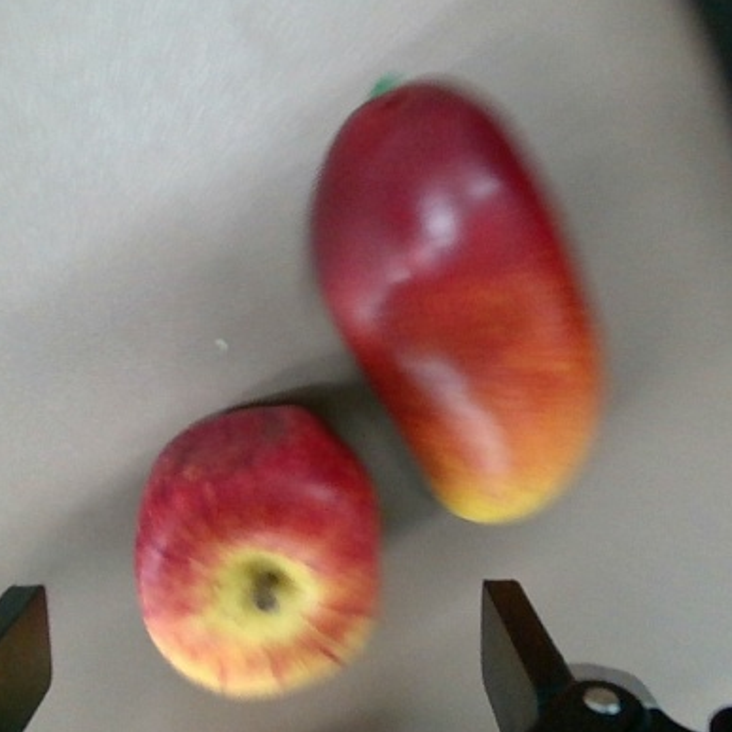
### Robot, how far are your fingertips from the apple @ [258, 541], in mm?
Around 13 millimetres

